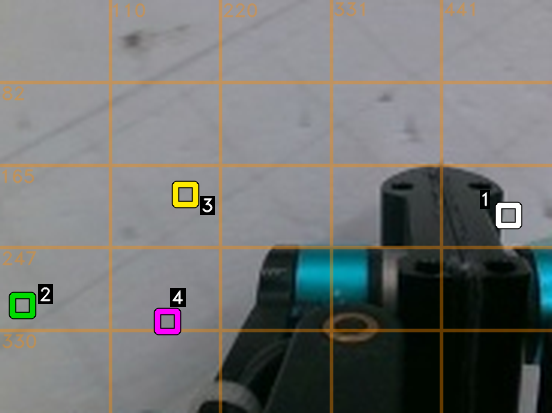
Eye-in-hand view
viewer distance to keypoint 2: 0.114 m
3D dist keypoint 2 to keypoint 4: 0.024 m
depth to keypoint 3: 0.123 m
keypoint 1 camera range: 0.118 m
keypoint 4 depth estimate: 0.111 m
